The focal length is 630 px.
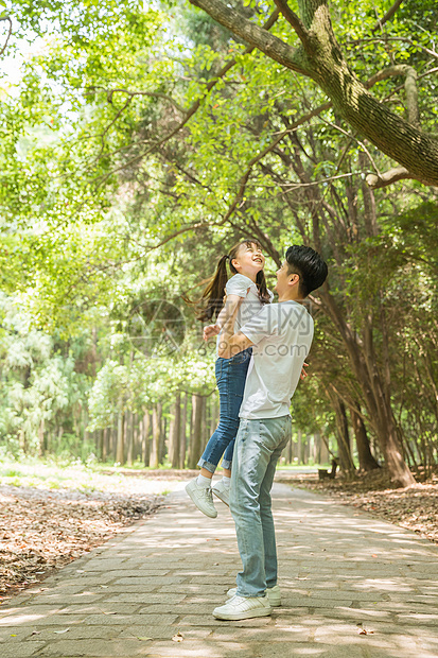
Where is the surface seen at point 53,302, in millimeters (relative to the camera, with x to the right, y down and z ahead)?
(-3695, -580, 14109)

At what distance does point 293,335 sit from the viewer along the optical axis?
147 inches

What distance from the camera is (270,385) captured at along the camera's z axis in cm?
372

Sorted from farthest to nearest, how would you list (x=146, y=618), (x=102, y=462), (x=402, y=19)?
(x=102, y=462) > (x=402, y=19) > (x=146, y=618)

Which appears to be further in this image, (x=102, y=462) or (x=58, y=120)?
(x=102, y=462)

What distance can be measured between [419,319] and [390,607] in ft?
34.6

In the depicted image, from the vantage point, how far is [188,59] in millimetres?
11422

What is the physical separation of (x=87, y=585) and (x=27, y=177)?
924 cm

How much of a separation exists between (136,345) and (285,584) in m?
21.4

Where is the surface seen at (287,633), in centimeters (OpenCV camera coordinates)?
(36, 157, 327)

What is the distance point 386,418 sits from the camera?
14.4 metres

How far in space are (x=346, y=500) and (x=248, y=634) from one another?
1084 centimetres

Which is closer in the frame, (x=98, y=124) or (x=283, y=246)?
(x=98, y=124)

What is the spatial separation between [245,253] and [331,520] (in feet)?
20.1

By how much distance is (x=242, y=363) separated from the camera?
4.09 meters

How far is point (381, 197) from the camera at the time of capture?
14.8 m

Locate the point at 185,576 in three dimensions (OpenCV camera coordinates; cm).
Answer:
(-26, 192, 490)

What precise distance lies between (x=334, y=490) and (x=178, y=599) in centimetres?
1309

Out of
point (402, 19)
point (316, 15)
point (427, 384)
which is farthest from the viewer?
point (427, 384)

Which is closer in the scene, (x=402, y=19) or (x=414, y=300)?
(x=402, y=19)

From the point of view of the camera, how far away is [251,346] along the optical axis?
3.83 meters

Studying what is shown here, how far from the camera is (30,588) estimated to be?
473 cm

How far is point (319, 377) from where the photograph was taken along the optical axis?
19.0 meters
